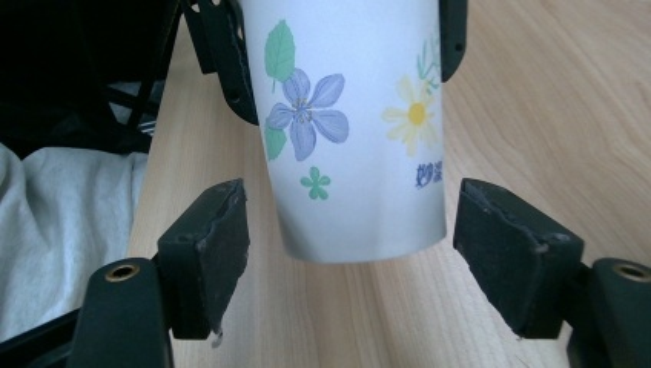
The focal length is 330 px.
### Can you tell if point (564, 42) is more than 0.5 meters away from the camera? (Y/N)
N.

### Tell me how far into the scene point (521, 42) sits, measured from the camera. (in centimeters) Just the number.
26.4

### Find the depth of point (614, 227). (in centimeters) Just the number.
17.1

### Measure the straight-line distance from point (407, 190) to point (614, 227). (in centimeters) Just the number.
15.3

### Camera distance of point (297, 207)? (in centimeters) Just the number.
9.2

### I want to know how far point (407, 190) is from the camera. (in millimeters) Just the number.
89

